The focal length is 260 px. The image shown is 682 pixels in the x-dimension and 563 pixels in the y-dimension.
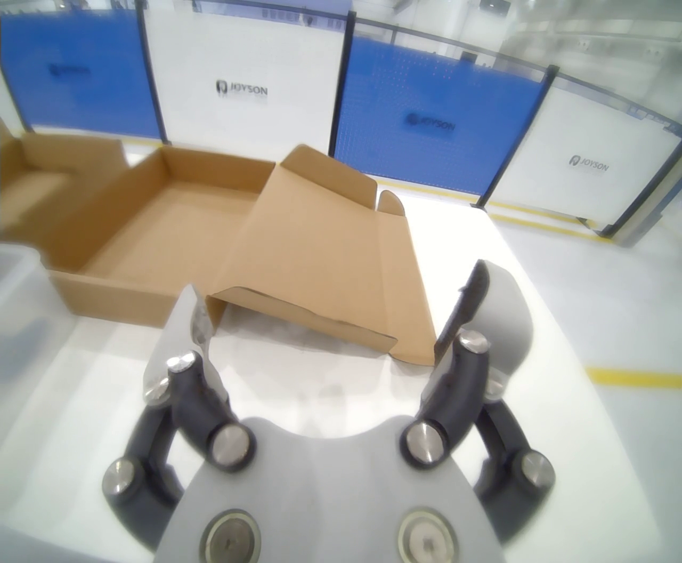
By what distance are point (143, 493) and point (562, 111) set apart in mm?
2955

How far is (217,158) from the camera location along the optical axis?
46.1 centimetres

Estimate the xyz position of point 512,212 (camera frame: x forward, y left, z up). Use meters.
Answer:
(2.504, -1.823, 0.613)

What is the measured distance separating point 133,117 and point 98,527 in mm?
2959

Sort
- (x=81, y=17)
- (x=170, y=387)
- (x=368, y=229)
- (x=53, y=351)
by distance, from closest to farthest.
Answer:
(x=170, y=387) → (x=53, y=351) → (x=368, y=229) → (x=81, y=17)

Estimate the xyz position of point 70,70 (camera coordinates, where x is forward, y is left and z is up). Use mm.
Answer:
(1859, 2149, 1677)

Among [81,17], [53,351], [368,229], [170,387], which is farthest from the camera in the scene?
[81,17]

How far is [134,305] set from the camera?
254mm

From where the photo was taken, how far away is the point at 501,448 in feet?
0.220

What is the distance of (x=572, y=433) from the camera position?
26.4cm

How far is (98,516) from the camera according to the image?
0.560ft

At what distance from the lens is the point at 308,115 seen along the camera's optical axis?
2048 millimetres

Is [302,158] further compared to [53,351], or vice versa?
[302,158]

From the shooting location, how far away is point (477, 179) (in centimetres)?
232.8

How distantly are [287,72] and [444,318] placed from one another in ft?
7.273

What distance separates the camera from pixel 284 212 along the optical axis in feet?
1.220

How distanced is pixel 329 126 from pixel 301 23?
2.249 feet

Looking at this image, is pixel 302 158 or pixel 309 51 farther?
pixel 309 51

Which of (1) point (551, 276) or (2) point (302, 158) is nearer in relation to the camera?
(2) point (302, 158)

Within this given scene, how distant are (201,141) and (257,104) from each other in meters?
0.652

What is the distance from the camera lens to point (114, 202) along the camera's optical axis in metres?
0.365

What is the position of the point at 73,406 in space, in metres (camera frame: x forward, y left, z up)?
(0.219, 0.238, -0.122)

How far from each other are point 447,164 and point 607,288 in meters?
1.657
